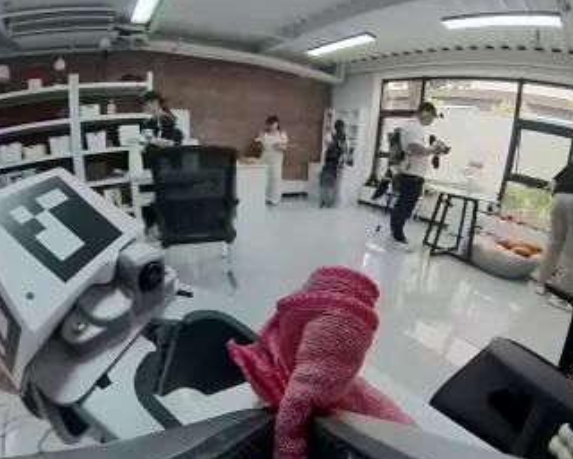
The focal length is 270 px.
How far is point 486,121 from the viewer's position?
3614 millimetres

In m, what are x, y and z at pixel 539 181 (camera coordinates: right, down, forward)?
(3.595, -0.839, 3.077)

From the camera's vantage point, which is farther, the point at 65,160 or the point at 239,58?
the point at 239,58

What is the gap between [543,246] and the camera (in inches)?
99.79

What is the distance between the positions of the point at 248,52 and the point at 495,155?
423.5 centimetres

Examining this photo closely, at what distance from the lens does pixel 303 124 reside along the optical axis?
5.52 meters

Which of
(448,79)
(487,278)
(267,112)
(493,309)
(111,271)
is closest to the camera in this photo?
(111,271)

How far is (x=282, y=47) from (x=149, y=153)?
12.934 ft

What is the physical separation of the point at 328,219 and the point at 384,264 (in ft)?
5.24

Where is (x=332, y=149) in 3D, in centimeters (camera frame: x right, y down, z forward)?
(78.2, -139.6, 470.5)

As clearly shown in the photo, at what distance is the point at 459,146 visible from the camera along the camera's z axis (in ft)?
13.09

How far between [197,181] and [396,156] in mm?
2279

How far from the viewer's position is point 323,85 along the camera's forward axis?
554.1 centimetres

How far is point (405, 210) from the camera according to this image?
3.03 metres

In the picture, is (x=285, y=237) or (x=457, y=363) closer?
(x=457, y=363)

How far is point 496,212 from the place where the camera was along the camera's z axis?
3505 millimetres

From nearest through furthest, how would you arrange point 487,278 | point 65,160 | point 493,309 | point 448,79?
point 493,309
point 487,278
point 65,160
point 448,79

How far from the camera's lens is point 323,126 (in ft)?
18.99

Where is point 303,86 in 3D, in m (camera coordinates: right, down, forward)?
(0.325, -2.875, 5.310)

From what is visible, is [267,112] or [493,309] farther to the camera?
[267,112]

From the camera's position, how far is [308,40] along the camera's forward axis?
12.630ft

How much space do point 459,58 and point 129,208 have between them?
5.31 m

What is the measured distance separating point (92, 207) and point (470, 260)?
11.267 feet
